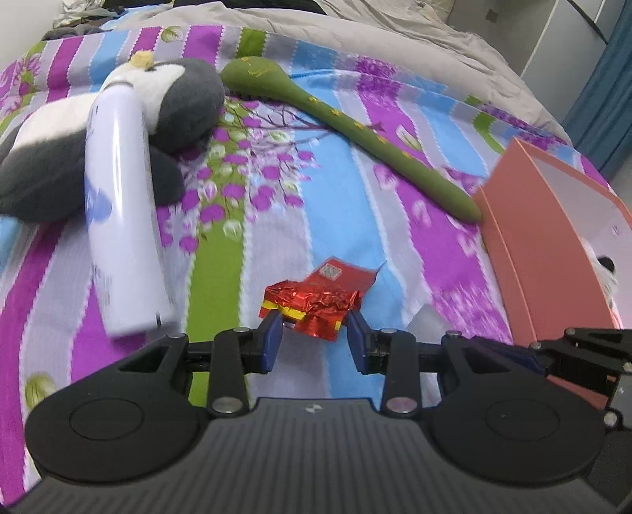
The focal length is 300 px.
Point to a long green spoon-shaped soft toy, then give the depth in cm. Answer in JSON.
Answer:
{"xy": [366, 139], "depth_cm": 36.0}

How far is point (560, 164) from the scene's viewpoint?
11.50 inches

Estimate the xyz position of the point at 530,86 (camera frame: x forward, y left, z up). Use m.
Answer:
(1.338, -1.412, 1.068)

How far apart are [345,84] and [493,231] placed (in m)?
0.338

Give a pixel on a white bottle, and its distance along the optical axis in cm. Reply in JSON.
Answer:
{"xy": [122, 205], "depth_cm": 17.4}

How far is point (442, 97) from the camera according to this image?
47.4 cm

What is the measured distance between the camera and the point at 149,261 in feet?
0.595

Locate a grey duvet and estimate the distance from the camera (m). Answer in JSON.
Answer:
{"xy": [395, 43], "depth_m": 0.485}

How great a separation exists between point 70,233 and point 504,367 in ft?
1.128

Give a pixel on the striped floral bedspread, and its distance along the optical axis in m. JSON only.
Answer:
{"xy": [277, 237], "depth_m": 0.269}

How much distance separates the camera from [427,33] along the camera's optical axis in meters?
0.696

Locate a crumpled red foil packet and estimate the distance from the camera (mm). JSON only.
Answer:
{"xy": [311, 304], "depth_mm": 159}

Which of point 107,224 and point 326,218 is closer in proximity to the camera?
point 107,224

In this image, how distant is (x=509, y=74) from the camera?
75.9cm

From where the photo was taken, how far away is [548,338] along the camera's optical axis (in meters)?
0.202

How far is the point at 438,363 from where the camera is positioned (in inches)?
3.59

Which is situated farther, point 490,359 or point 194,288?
point 194,288

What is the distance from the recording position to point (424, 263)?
285mm

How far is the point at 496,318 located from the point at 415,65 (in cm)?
49.5

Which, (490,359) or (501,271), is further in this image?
(501,271)

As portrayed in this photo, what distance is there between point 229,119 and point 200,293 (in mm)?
239

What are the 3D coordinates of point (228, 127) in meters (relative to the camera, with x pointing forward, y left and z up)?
(0.344, 0.110, 0.154)

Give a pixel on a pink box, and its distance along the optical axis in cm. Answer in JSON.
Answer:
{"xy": [525, 245], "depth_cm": 25.4}
